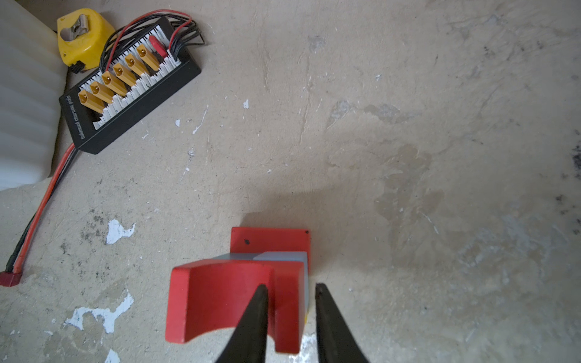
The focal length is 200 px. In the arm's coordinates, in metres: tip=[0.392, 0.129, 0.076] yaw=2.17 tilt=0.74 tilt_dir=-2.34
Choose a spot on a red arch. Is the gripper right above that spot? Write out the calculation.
Red arch: at (220, 302)
Where the gripper would land: (287, 296)
Offset right in the picture: about -0.034 m
Offset up in the picture: about -0.004 m
Picture right, in the arm's axes = (cos(yaw), sin(yaw)) = (cos(2.17), sin(2.17)) = (-0.564, 0.826)
Picture up, in the arm's axes = (-sin(yaw), cos(yaw)) = (-0.826, -0.564)
Move = offset right * picture right + offset up * picture up = -0.034 * (-0.564, 0.826) + (-0.004) * (-0.826, -0.564) = (0.022, -0.026) m
Goal = tip + move = (0.392, 0.129) + (0.022, -0.026) = (0.414, 0.103) m
Distance to move = sqrt(0.022^2 + (-0.026)^2) = 0.034 m
Lined up (within 0.02 m)? 0.034 >= 0.02, so no
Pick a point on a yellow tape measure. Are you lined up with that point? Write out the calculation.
Yellow tape measure: at (83, 34)
Where the gripper would land: (287, 296)
Offset right in the picture: about -0.228 m
Offset up in the picture: about 0.225 m
Picture right, in the arm's axes = (cos(yaw), sin(yaw)) = (cos(2.17), sin(2.17)) = (-0.564, 0.826)
Picture up, in the arm's axes = (-sin(yaw), cos(yaw)) = (-0.826, -0.564)
Move = offset right * picture right + offset up * picture up = -0.228 * (-0.564, 0.826) + 0.225 * (-0.826, -0.564) = (-0.057, -0.315) m
Goal = tip + move = (0.392, 0.129) + (-0.057, -0.315) = (0.335, -0.186) m
Distance to move = sqrt((-0.057)^2 + (-0.315)^2) = 0.320 m
Lined up (within 0.02 m)? 0.320 >= 0.02, so no
